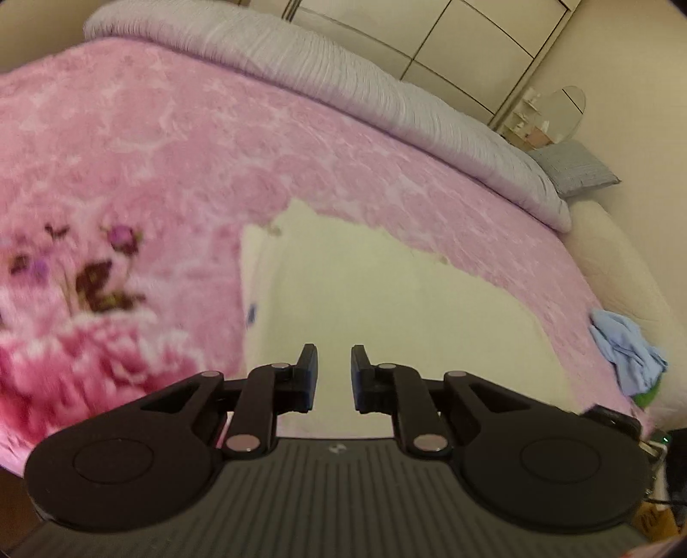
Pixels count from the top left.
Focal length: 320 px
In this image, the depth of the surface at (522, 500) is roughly 40 millimetres.
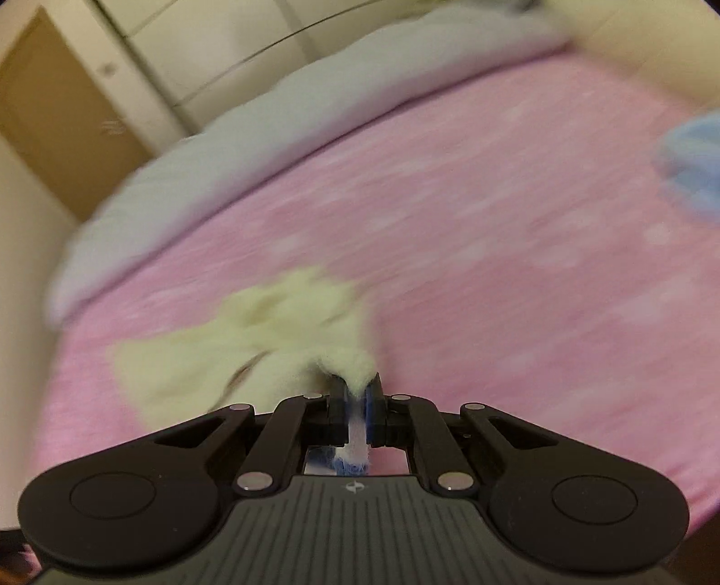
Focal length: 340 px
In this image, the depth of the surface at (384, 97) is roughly 756 millimetres.
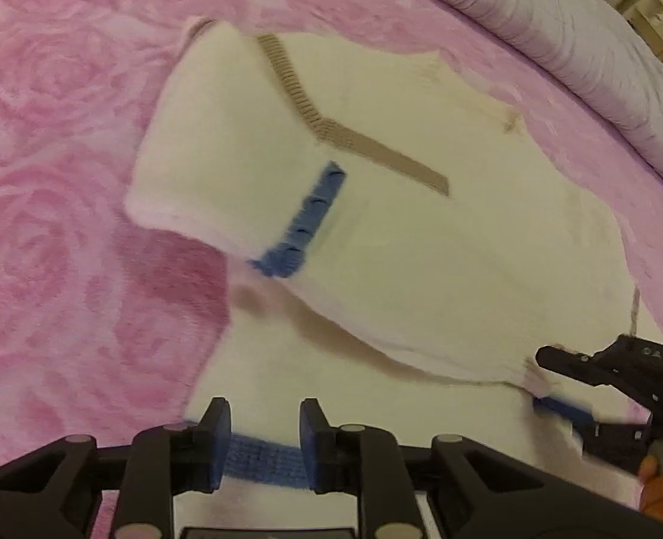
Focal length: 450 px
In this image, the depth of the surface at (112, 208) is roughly 222 millimetres.
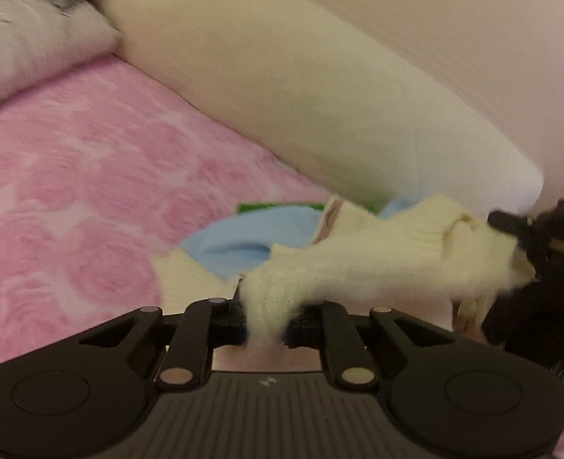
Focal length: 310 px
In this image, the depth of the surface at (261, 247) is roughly 364 millimetres.
